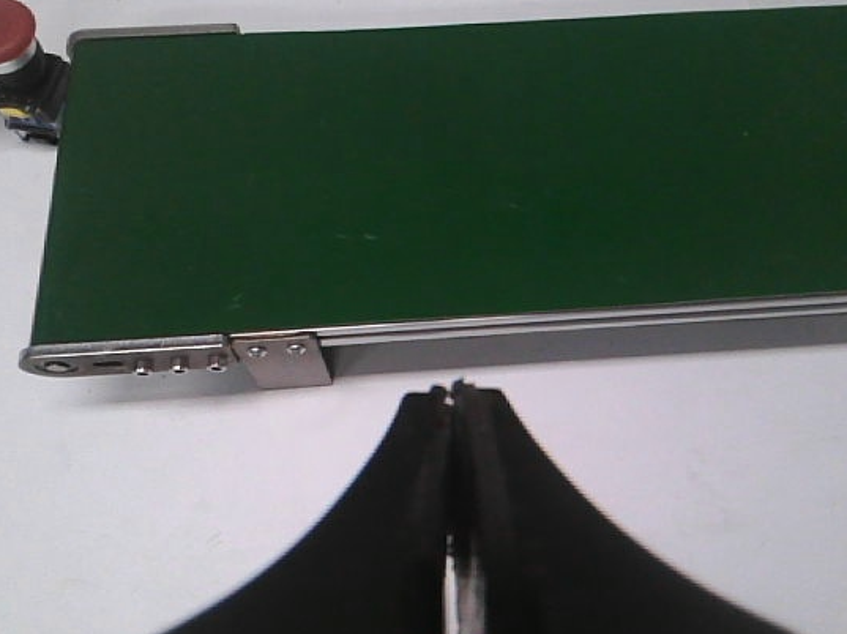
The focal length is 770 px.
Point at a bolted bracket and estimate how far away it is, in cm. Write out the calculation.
Pixel: (283, 361)
Edge pixels: (240, 360), (324, 360)
Apparent size = 324 - 240 = 84 px
True size ~ 3.5 cm
Depth = focal length * true size / apparent size = 770 * 3.5 / 84 = 32.1 cm
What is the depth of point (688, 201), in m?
0.34
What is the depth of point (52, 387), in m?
0.36
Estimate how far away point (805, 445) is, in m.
0.36
